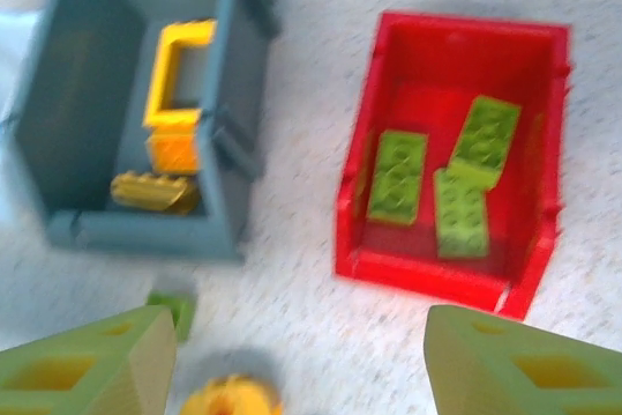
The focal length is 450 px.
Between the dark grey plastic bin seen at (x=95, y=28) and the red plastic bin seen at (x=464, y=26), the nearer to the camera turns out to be the red plastic bin.
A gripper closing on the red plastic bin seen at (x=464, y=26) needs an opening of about 12cm.
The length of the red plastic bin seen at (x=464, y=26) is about 18cm.
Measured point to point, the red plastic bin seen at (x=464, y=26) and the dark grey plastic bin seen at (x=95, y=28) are 29cm apart.
